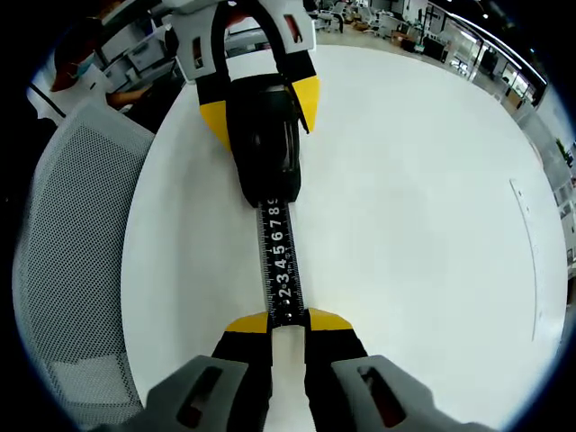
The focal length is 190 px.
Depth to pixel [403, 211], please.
around 14.3cm
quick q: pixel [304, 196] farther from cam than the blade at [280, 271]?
yes
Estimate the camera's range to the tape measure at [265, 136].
around 10.5cm
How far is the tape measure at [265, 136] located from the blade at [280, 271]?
around 8.7cm
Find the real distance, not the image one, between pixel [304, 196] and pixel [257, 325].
around 10.5cm
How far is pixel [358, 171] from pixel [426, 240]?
around 8.7cm
